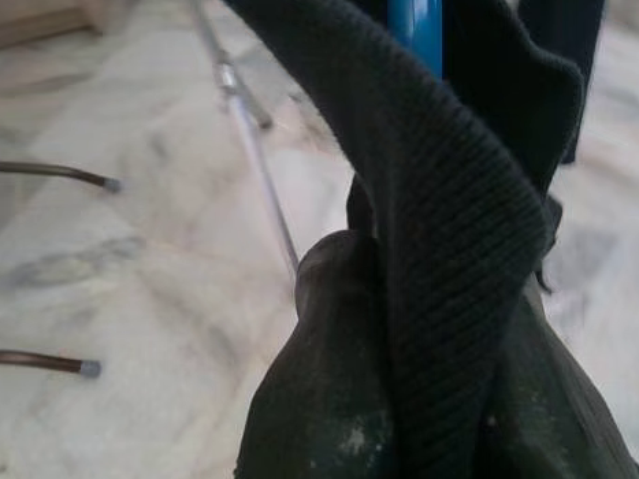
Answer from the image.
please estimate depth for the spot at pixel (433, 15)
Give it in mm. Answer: About 86 mm.
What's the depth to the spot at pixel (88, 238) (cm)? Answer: Looks like 104.4 cm.
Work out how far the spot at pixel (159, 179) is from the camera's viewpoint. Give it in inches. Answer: About 43.5 in from the camera.
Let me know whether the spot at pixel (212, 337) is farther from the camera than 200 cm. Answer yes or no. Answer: no
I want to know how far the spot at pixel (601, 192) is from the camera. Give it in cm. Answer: Roughly 91.5 cm from the viewpoint.
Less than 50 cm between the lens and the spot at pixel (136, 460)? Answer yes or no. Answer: no
